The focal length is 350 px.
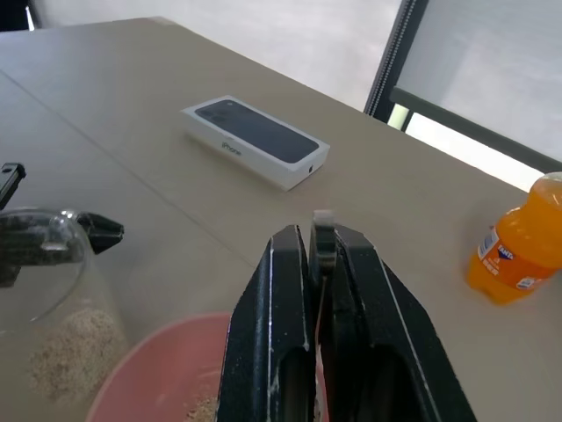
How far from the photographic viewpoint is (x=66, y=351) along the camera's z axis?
0.798 ft

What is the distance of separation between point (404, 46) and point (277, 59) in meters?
0.329

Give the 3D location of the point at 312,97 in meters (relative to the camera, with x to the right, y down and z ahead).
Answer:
(0.063, -0.203, 0.618)

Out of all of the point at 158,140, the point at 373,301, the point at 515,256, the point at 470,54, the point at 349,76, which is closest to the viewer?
the point at 373,301

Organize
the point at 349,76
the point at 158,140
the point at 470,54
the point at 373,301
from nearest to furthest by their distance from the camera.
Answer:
the point at 373,301, the point at 158,140, the point at 470,54, the point at 349,76

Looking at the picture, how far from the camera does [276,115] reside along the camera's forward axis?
21.21 inches

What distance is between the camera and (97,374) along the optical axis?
0.774ft

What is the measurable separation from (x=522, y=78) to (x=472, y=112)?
9.4cm

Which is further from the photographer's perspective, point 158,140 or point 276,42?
point 276,42

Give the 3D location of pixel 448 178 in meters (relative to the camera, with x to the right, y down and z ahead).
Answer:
(0.250, -0.046, 0.501)

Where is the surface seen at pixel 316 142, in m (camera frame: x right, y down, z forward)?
(0.051, -0.087, 0.447)

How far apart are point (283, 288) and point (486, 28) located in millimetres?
732

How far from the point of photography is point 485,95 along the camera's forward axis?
64.7 cm

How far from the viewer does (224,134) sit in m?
0.418

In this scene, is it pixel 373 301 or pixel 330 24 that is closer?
pixel 373 301

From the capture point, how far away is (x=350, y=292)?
0.068 meters

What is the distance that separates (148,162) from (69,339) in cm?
22.1

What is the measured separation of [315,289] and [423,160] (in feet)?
1.684

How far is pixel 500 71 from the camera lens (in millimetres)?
616

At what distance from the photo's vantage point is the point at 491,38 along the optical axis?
0.604 metres

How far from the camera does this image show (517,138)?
0.642m

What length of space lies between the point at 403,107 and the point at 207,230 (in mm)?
573
